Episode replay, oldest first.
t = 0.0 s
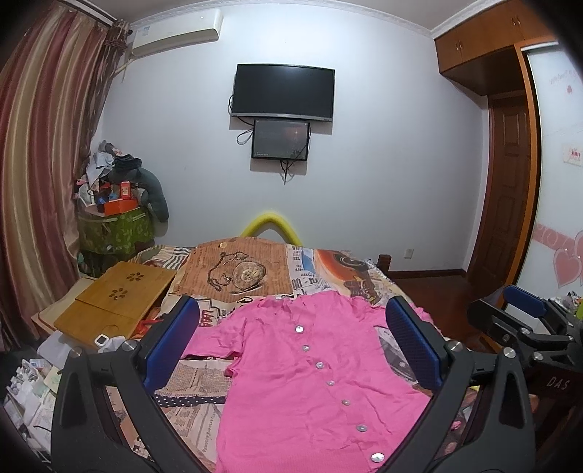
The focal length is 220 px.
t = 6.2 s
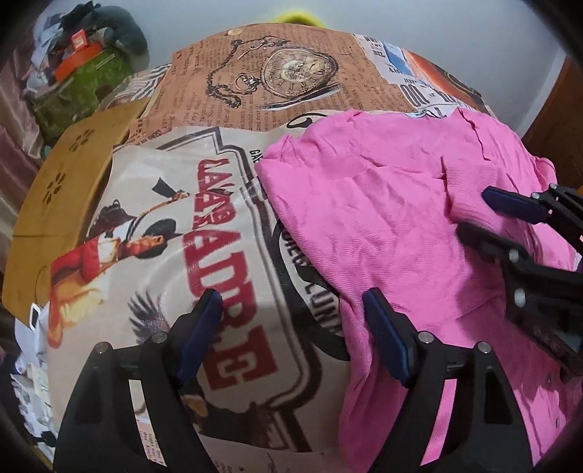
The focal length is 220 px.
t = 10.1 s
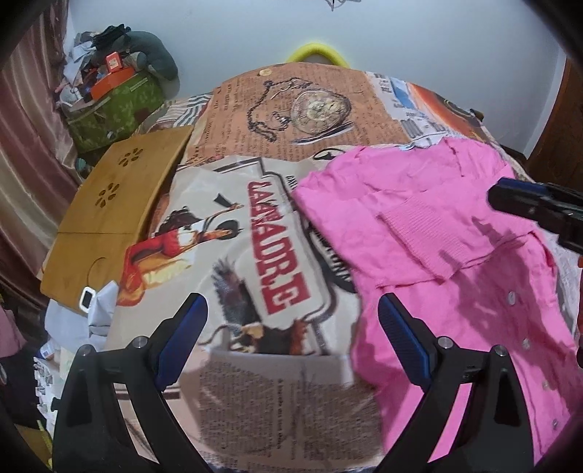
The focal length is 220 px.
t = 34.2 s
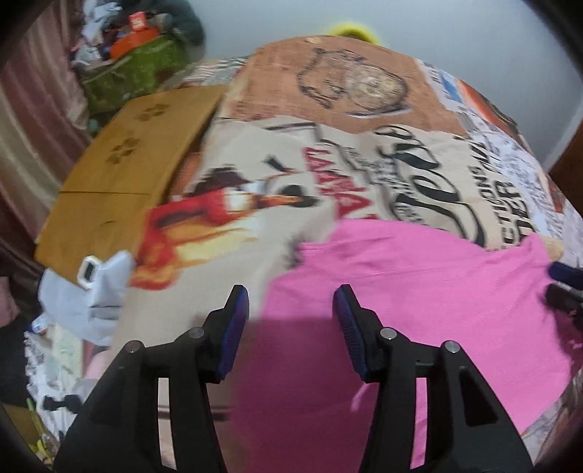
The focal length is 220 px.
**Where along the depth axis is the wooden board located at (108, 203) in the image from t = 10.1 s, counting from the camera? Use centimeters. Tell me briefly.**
I'd estimate 36.2 cm.

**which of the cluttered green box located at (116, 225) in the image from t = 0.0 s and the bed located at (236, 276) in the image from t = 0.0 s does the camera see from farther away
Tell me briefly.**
The cluttered green box is deeper.

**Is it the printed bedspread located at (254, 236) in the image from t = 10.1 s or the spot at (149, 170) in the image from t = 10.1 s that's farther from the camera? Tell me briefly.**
I think the spot at (149, 170) in the image from t = 10.1 s.

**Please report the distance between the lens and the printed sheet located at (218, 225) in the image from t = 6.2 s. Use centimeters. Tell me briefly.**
I'd say 14.3 cm.

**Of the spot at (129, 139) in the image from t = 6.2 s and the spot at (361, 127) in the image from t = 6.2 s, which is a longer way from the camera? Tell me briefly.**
That would be the spot at (129, 139) in the image from t = 6.2 s.

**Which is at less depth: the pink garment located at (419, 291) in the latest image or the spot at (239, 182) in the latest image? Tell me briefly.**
Going with the pink garment located at (419, 291) in the latest image.

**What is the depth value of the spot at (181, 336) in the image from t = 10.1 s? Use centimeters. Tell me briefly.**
Around 7.7 cm.

